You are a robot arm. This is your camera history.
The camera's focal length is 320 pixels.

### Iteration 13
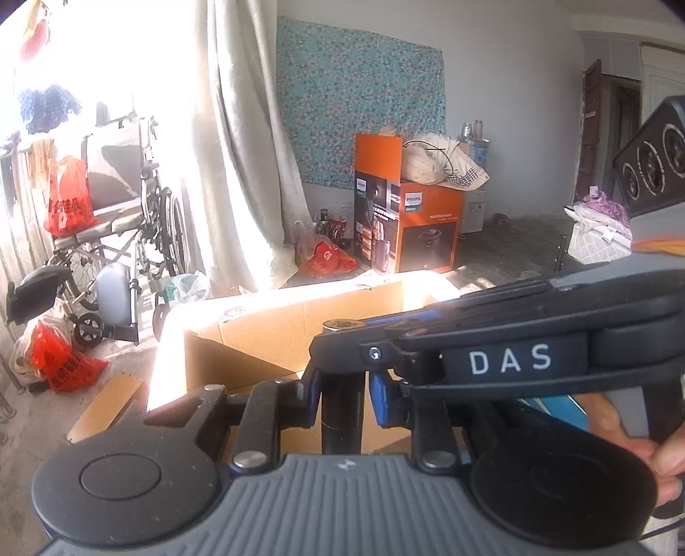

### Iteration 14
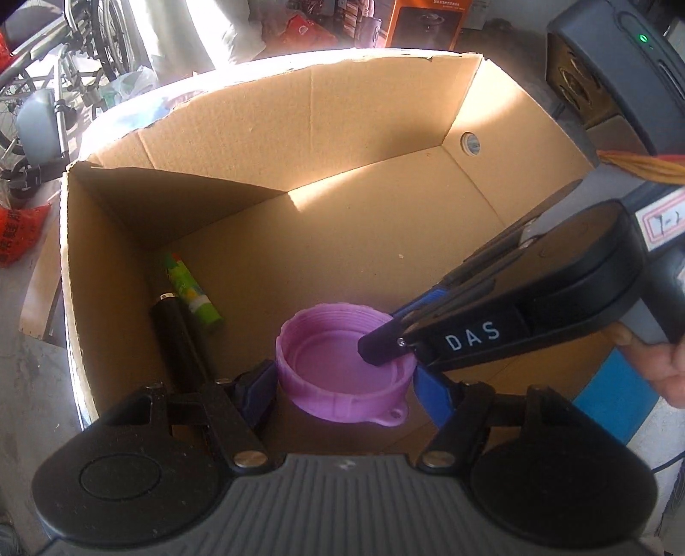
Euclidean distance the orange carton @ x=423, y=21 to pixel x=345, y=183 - 129 cm
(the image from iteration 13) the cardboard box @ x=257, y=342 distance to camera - 40 cm
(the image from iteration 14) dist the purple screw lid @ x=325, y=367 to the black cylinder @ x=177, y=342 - 10 cm
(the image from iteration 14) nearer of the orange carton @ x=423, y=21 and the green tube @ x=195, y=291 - The green tube
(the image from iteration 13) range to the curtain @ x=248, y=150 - 114 cm
